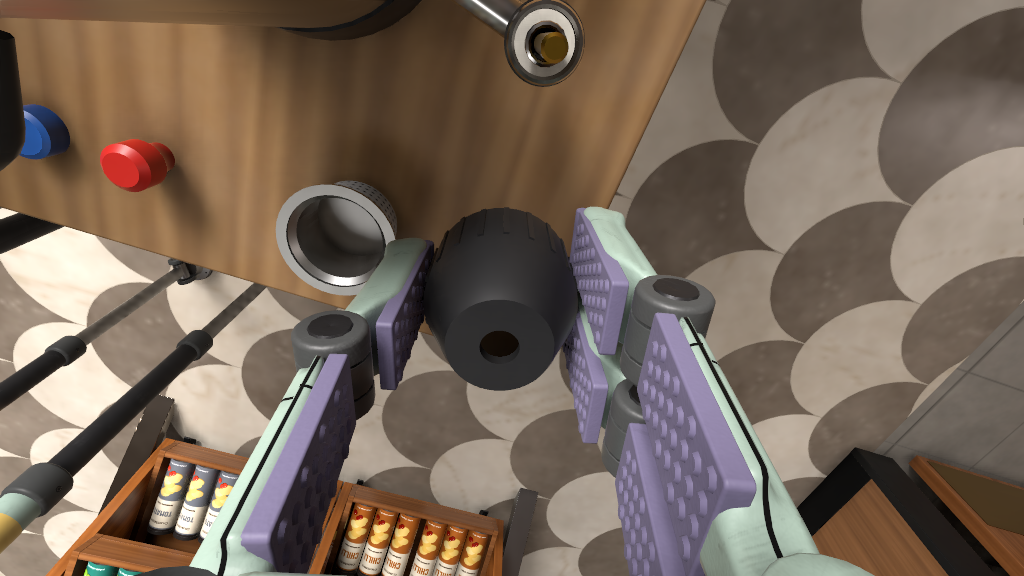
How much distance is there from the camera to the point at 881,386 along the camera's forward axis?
1.383 metres

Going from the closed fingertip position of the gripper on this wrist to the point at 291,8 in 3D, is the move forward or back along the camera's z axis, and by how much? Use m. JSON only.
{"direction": "forward", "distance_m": 0.035}

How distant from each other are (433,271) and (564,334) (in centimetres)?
3.7

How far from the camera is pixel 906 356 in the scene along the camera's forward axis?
1333mm

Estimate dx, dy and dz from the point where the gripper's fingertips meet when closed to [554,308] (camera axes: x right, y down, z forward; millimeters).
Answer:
(14, 2, -17)

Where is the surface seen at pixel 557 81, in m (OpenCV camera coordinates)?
(0.019, -0.086, 0.198)

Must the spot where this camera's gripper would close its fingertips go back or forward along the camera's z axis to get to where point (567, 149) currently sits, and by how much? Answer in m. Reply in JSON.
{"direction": "forward", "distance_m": 0.167}

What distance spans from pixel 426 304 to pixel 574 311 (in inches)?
1.54

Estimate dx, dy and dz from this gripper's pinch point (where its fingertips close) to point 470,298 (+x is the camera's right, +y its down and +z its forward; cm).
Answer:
(-0.6, -0.1, -2.2)

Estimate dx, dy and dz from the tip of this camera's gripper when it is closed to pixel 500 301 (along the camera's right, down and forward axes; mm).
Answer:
(1, 0, -23)

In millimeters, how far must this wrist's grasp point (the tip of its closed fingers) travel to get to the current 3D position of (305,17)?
147

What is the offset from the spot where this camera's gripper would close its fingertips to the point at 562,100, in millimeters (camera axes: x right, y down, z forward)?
(33, -115, 153)

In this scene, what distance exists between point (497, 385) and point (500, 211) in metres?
0.050

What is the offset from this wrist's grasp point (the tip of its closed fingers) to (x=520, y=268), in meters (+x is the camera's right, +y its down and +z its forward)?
(0.005, -0.008, -0.017)

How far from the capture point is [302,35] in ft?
0.853

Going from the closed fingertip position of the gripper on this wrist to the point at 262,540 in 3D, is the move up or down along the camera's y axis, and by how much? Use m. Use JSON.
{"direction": "down", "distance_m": 0.027}

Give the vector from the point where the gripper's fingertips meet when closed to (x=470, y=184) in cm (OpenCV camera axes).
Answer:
(-2.3, -7.0, 17.8)

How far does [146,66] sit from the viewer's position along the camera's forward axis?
27.8 cm

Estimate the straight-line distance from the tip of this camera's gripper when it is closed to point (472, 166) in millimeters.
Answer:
192

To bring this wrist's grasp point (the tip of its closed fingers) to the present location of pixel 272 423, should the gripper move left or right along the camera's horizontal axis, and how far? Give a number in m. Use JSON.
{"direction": "left", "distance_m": 0.036}
